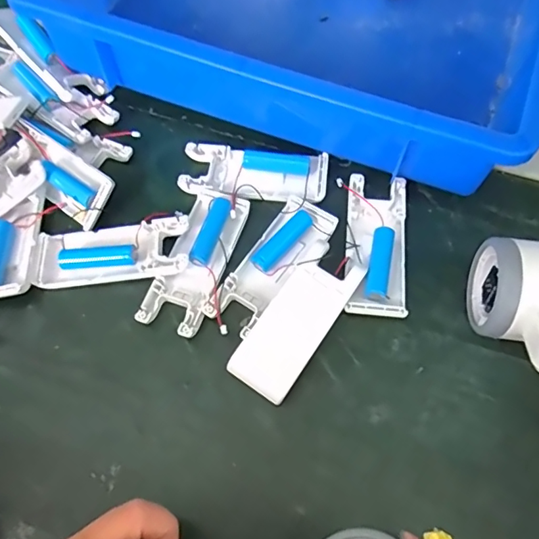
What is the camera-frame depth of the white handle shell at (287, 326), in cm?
30.7
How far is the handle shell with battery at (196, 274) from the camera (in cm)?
33.1
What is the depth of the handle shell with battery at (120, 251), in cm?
33.3
